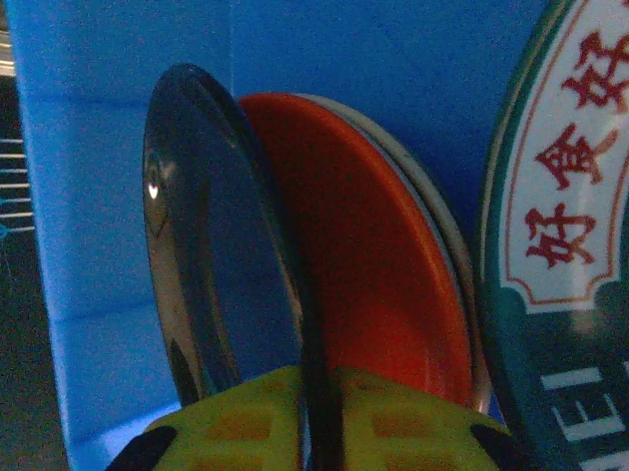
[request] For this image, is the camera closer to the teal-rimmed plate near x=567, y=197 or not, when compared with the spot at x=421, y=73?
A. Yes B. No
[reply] A
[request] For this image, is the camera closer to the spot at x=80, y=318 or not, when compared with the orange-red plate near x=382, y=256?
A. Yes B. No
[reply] B
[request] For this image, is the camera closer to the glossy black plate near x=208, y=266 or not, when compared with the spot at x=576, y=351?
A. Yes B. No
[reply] B
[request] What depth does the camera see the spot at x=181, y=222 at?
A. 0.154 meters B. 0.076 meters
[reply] A
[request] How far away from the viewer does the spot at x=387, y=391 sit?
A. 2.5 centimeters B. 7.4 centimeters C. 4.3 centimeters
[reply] B
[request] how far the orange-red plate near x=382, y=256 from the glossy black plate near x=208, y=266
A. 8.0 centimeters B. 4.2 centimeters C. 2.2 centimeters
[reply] A
